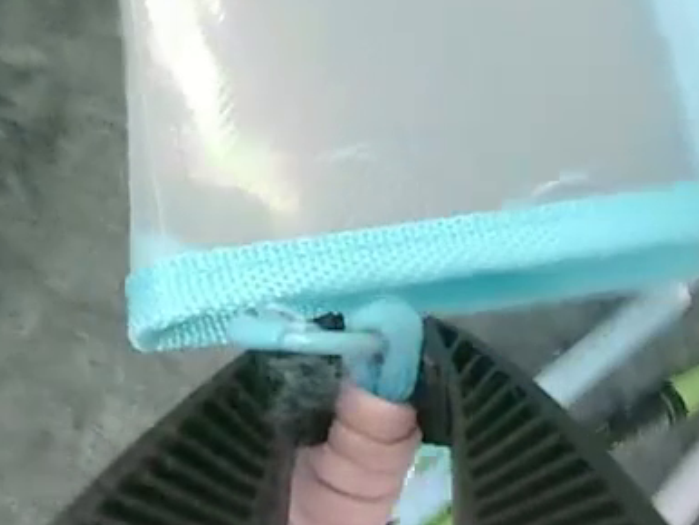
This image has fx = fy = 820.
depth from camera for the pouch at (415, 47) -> 220 mm from the camera.
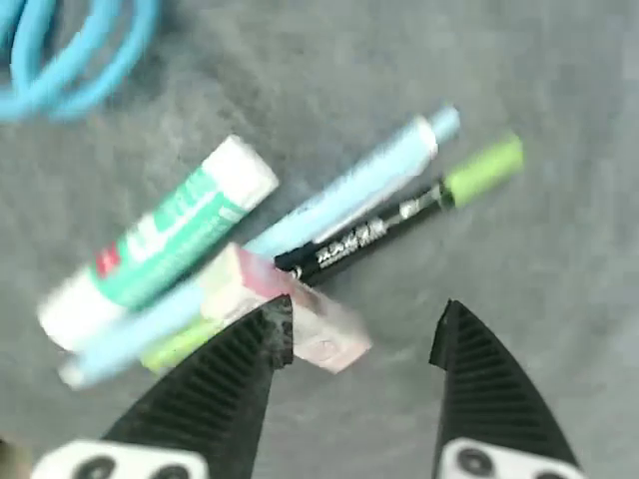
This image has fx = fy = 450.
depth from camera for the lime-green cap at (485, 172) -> 148 mm from the camera.
